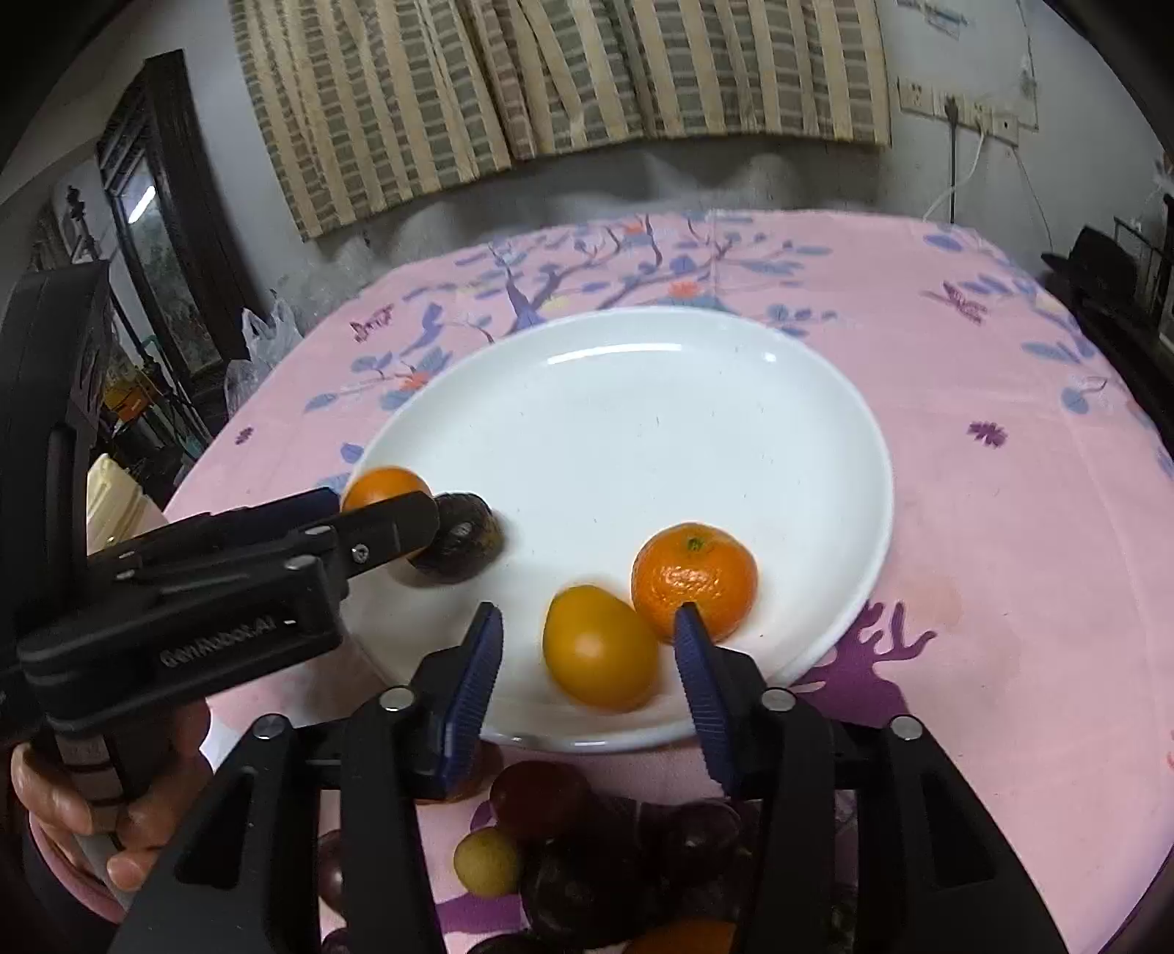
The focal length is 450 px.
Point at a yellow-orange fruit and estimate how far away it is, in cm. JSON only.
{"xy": [600, 646], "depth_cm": 12.7}
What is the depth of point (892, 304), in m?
0.284
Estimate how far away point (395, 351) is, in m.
0.386
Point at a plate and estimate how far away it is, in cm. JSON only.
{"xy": [660, 439], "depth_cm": 22.8}
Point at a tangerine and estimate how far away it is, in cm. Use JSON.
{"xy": [693, 579], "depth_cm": 13.7}
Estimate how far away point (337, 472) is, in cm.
27.9
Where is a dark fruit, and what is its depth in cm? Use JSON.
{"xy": [458, 539], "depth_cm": 18.0}
